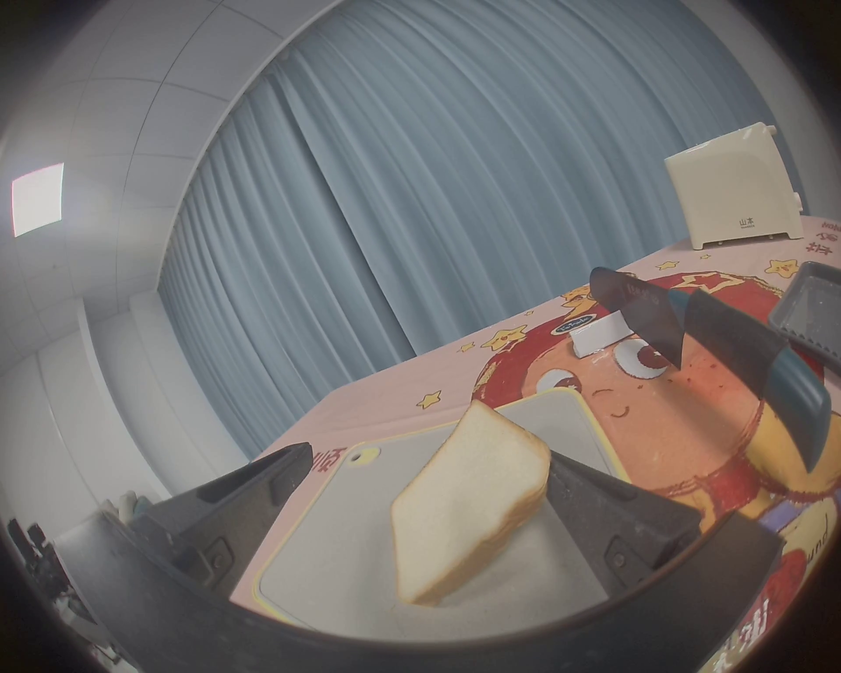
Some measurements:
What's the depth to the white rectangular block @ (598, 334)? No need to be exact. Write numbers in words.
One hundred eighty-eight millimetres.
